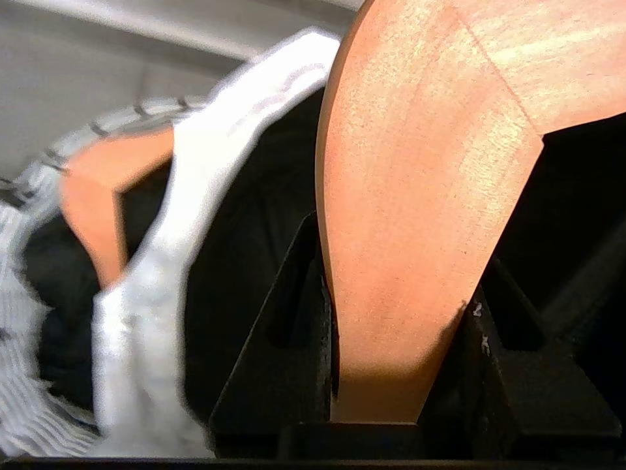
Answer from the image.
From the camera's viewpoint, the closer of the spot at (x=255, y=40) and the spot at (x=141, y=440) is the spot at (x=141, y=440).
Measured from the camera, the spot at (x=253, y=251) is 37 cm away.
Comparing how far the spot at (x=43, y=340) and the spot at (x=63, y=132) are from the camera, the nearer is the spot at (x=43, y=340).
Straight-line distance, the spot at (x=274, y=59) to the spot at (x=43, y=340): 32 cm.
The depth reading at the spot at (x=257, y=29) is 63 cm.
